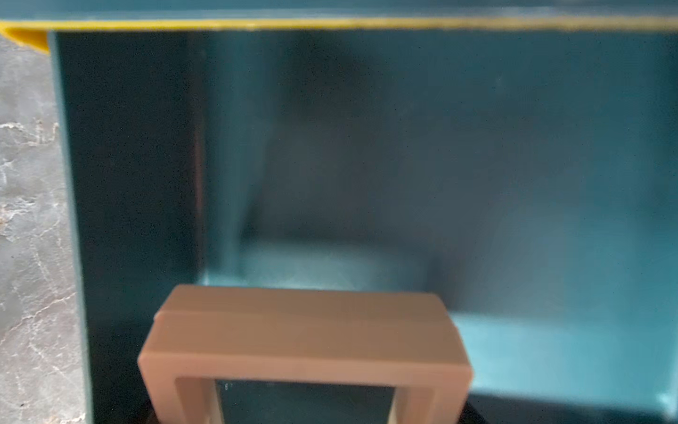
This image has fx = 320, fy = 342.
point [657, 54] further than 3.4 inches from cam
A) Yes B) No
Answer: A
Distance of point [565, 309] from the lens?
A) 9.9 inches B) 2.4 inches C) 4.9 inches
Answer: C
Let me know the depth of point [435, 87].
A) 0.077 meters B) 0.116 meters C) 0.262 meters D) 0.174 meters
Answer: B
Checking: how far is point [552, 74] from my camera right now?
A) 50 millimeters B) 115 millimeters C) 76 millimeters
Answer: B
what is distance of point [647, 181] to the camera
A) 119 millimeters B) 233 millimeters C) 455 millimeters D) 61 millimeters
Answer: A
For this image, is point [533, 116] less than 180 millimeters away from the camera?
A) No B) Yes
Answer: B
